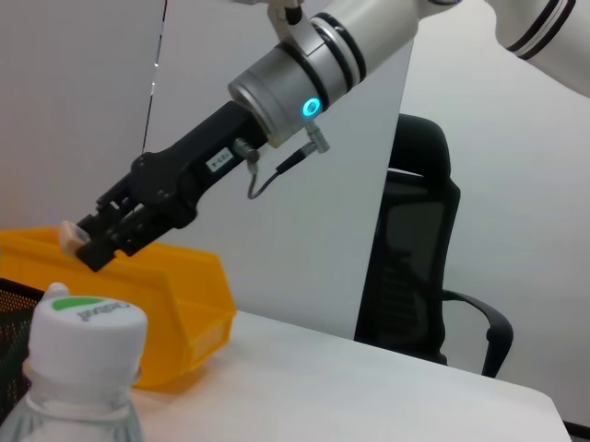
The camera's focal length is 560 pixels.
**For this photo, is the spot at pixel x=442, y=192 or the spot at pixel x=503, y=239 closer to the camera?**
The spot at pixel x=442, y=192

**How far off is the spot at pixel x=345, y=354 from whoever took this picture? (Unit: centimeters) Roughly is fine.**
76 cm

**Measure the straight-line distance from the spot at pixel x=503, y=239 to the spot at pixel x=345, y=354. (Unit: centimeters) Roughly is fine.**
188 cm

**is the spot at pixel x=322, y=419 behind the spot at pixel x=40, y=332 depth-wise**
Yep

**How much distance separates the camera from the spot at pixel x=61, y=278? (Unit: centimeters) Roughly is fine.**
53 cm

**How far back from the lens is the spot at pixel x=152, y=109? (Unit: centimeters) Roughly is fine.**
90 cm

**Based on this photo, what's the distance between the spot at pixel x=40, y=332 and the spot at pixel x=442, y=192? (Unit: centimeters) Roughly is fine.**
184 cm

